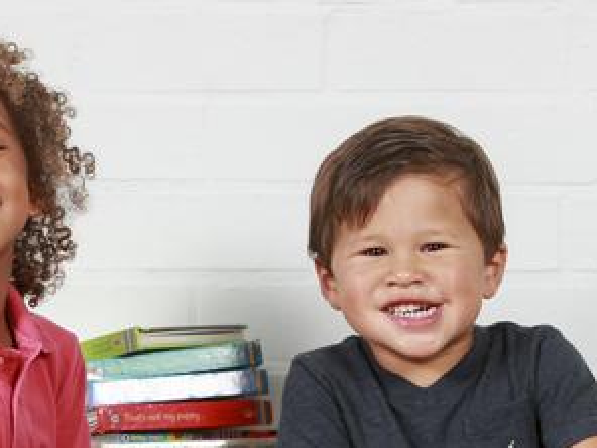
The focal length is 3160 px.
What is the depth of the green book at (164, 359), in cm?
299.4
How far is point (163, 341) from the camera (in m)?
3.003
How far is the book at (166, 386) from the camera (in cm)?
299.4
